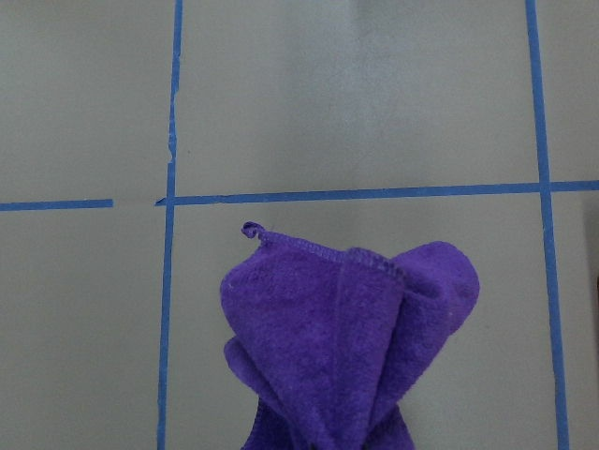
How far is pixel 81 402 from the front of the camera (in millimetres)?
479

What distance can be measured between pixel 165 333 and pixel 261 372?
0.362m

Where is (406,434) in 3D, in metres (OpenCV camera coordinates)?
(0.035, 0.069, 0.141)

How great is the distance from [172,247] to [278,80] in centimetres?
22.3

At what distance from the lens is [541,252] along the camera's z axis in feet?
1.398

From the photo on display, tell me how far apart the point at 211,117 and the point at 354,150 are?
0.168m

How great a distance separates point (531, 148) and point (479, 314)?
0.577ft

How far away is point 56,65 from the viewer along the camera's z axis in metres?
0.537

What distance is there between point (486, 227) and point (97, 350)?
1.440 feet

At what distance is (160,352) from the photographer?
472mm

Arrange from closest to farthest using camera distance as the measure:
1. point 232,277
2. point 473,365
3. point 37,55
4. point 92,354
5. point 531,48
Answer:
point 232,277 < point 473,365 < point 531,48 < point 92,354 < point 37,55

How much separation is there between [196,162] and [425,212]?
0.849 feet

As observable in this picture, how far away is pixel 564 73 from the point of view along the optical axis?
1.454 feet

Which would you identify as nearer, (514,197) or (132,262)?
(514,197)

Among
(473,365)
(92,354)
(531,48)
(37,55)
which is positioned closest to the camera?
(473,365)

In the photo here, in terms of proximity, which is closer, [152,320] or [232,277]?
[232,277]

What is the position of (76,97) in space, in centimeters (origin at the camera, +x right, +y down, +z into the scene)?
(-27.4, -15.4, 52.7)

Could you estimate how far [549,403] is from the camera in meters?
0.409

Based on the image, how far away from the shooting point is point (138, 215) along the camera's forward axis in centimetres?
49.6

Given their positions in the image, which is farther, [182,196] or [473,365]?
[182,196]

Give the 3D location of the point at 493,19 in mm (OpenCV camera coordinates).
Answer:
(206, -218, 461)

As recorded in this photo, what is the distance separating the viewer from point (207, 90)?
502 mm

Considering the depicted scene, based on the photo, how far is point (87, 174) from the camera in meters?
0.512
